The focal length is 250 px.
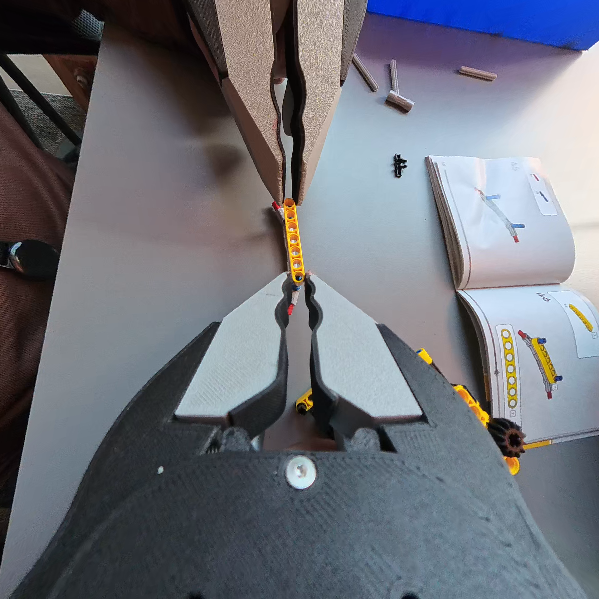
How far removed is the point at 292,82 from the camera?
0.459ft

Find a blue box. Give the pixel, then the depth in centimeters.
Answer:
[486,19], 25.3 centimeters

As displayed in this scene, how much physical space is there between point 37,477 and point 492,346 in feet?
0.933

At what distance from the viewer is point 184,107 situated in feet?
0.639

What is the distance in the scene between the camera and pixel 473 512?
45mm

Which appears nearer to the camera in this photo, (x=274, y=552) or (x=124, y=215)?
(x=274, y=552)

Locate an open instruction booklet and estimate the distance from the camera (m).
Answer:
[518,291], 0.199 m

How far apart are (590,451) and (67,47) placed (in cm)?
58.9

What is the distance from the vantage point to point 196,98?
198 mm

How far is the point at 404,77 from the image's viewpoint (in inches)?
9.31

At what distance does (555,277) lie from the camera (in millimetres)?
207

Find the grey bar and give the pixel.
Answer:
(292, 304)

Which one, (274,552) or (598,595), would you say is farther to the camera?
(598,595)

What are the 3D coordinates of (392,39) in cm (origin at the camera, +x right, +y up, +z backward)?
(9.0, 25.2, -24.4)

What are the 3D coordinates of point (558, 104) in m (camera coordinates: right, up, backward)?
(0.270, 0.204, -0.262)

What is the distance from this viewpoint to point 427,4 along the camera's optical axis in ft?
0.784

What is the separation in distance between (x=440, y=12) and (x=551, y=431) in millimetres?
385

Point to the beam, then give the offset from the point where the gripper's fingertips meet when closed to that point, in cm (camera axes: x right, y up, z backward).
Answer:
(293,240), offset (-0.3, 2.3, -0.5)

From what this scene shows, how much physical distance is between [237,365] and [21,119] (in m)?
0.512

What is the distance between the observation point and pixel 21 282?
0.188 meters

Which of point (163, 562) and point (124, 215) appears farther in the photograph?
point (124, 215)
